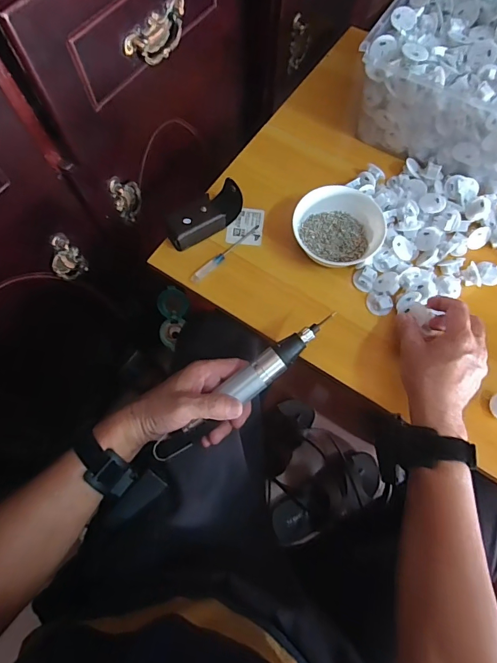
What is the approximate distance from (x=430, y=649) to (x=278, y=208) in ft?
1.592

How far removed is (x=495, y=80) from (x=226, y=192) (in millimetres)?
347

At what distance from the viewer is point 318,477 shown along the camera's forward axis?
0.888m

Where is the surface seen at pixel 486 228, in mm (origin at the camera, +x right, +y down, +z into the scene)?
(313, -138, 530)

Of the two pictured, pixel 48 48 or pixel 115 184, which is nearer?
pixel 48 48

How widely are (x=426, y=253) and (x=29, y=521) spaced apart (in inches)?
20.90

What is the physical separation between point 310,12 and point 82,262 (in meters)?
0.488

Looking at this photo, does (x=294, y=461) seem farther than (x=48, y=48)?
Yes

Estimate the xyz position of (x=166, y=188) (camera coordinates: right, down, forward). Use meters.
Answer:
(-0.129, -0.227, 0.623)

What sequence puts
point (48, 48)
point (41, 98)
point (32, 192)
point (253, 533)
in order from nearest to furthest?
point (48, 48)
point (41, 98)
point (32, 192)
point (253, 533)

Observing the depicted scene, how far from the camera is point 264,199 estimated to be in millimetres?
573

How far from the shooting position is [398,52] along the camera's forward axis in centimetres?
47.6

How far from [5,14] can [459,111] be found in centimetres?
48.0

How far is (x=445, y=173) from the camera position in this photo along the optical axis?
566 millimetres

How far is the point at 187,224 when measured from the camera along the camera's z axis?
52.1cm

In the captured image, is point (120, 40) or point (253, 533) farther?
point (253, 533)

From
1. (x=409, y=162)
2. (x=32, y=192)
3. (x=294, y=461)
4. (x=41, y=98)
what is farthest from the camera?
(x=294, y=461)

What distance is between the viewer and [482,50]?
477 mm

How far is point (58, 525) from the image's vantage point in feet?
1.309

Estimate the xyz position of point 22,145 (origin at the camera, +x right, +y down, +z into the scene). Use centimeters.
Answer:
(-20.6, -17.0, 35.4)

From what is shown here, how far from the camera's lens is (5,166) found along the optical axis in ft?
1.149

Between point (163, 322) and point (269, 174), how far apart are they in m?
0.376

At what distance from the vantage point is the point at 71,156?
400 mm
